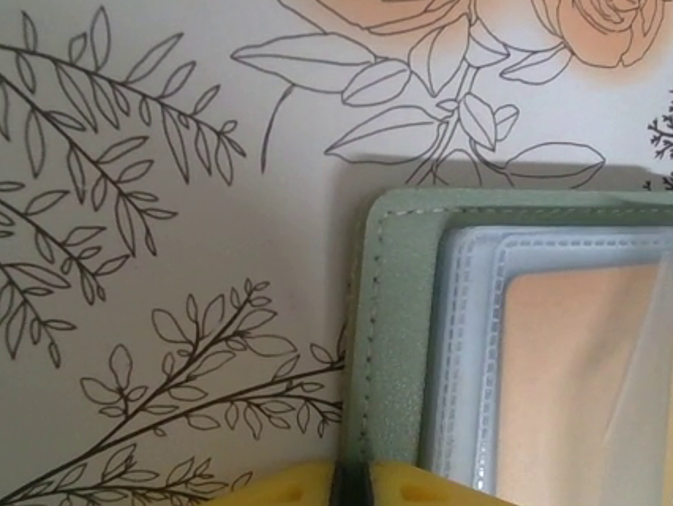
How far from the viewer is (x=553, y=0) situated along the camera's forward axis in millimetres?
95

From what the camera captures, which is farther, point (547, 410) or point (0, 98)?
point (547, 410)

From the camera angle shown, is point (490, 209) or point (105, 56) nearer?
point (105, 56)

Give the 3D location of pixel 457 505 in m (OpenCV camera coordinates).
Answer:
(0.014, 0.030, 0.073)

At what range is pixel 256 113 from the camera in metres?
0.080

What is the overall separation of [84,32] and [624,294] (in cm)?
8.8

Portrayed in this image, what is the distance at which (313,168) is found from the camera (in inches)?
3.33

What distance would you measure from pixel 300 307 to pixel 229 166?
0.022m

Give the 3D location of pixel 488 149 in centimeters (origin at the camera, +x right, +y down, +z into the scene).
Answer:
(2.3, -1.6, 9.5)

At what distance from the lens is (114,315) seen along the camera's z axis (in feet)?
0.254

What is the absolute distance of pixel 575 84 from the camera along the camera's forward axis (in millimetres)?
99

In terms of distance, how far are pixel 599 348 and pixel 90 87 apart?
0.084 meters

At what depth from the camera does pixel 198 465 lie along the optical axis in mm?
85

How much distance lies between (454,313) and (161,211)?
0.044 meters

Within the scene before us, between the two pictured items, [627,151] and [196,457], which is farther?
[627,151]

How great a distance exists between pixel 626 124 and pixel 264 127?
0.064 metres

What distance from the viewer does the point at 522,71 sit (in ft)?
0.312

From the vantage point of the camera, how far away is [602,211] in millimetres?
101

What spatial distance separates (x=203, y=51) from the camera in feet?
0.252

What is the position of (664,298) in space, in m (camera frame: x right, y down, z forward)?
(0.055, 0.008, 0.102)
